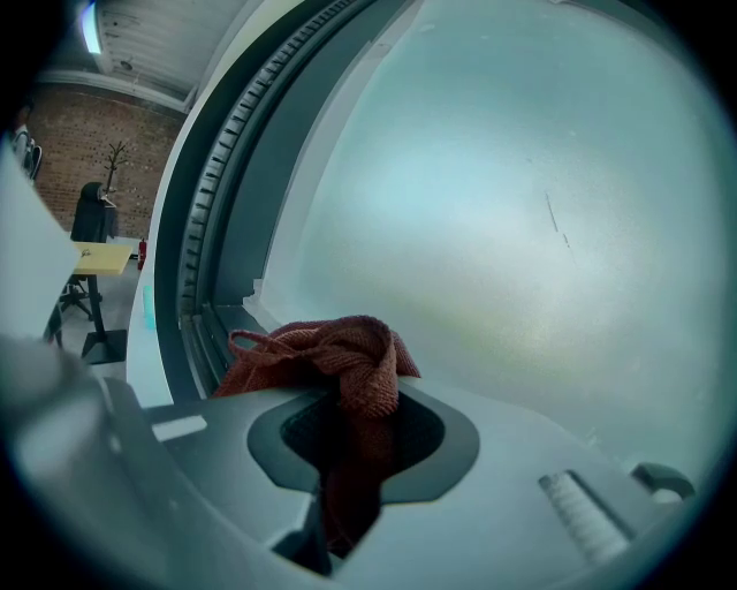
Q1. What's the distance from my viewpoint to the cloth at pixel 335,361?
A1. Looks like 79 millimetres.

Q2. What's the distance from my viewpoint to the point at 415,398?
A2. Looks like 65 millimetres.

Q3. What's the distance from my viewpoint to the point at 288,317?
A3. Looks like 161 millimetres.

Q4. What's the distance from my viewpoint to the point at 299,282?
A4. Looks like 153 millimetres.

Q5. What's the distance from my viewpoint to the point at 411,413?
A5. Looks like 64 millimetres.

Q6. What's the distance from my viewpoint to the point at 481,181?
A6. Looks like 82 millimetres.

